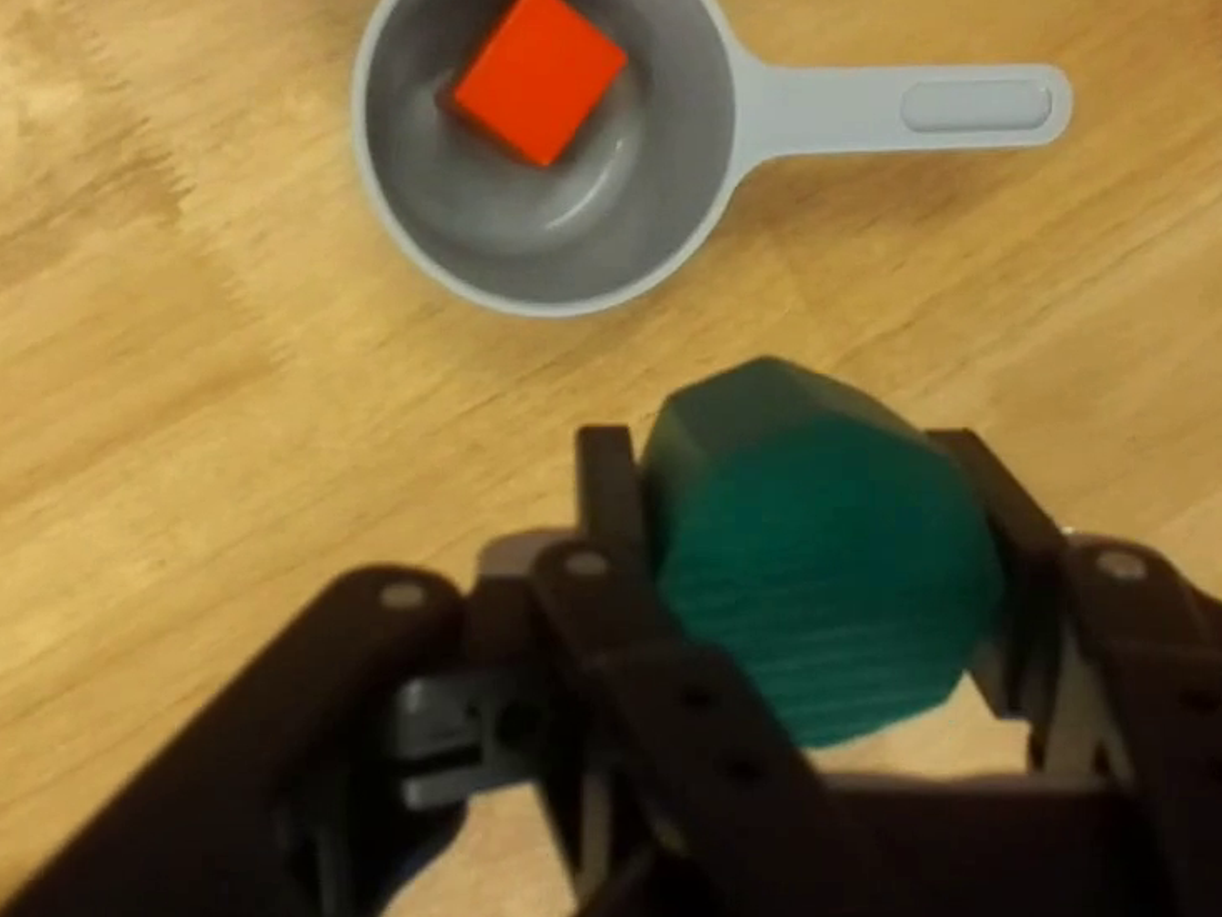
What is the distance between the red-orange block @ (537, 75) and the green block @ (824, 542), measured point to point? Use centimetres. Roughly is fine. 17 cm
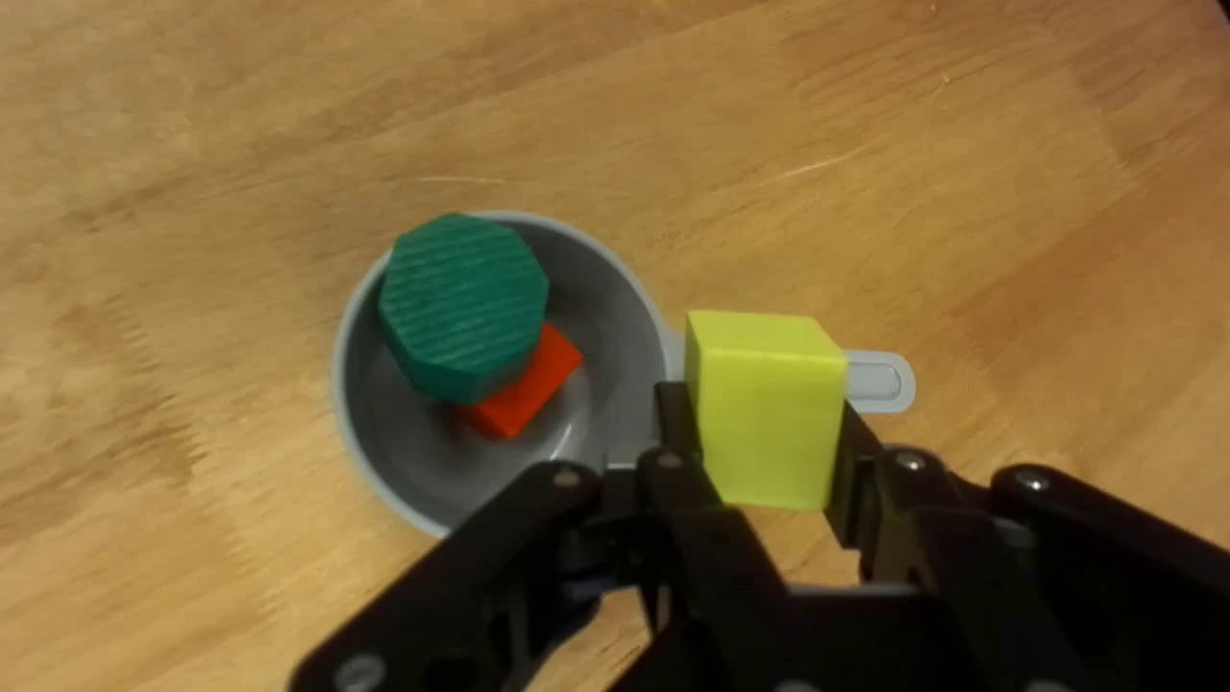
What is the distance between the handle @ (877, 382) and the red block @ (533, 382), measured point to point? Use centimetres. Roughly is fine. 10 cm
